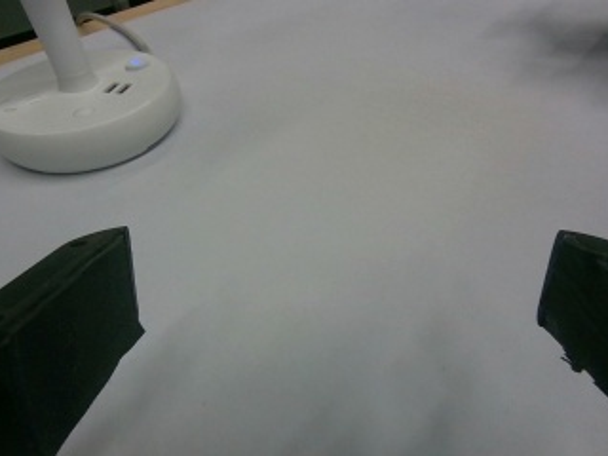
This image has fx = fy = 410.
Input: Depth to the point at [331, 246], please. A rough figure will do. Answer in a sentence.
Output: The point at [331, 246] appears at a camera distance of 20cm.
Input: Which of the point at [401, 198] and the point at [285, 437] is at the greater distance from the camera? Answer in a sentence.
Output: Measured from the camera, the farther of the point at [401, 198] and the point at [285, 437] is the point at [401, 198].
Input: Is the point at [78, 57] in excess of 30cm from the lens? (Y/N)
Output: N.
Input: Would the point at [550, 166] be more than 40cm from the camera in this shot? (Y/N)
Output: N.
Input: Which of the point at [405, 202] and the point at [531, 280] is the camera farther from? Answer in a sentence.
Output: When the point at [405, 202] and the point at [531, 280] are compared by camera distance, the farther is the point at [405, 202].
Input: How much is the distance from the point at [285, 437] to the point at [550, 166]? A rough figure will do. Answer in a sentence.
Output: The estimated distance from the point at [550, 166] to the point at [285, 437] is 21cm.
